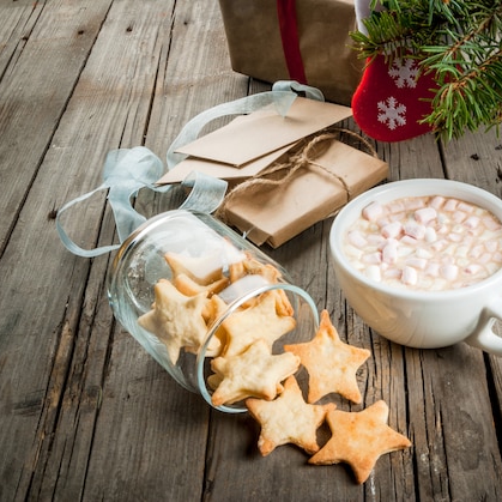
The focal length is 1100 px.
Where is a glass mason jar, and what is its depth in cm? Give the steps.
Location: (199, 294)
Endpoints: (113, 262), (312, 334)
Span in pixels = √((312 - 113)² + (334 - 262)²) = 212 px
Actual span ≈ 11.9 cm
Depth = focal length · actual span / span in pixels = 1100 · 11.9 / 212 = 61.7 cm
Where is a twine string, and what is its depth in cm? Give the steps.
Location: (296, 167)
Endpoints: (224, 198), (366, 139)
Span in pixels = √((366 - 224)² + (198 - 139)²) = 154 px
Actual span ≈ 10.4 cm
Depth = focal length · actual span / span in pixels = 1100 · 10.4 / 154 = 74.3 cm
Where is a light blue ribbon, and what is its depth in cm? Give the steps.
Location: (153, 169)
Endpoints: (62, 239), (304, 85)
Span in pixels = √((304 - 62)² + (239 - 85)²) = 287 px
Actual span ≈ 19.5 cm
Depth = focal length · actual span / span in pixels = 1100 · 19.5 / 287 = 74.7 cm
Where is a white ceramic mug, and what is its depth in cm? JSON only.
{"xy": [447, 303], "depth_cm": 58.3}
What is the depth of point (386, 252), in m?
0.61
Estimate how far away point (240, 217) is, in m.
0.71
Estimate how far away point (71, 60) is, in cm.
93.5
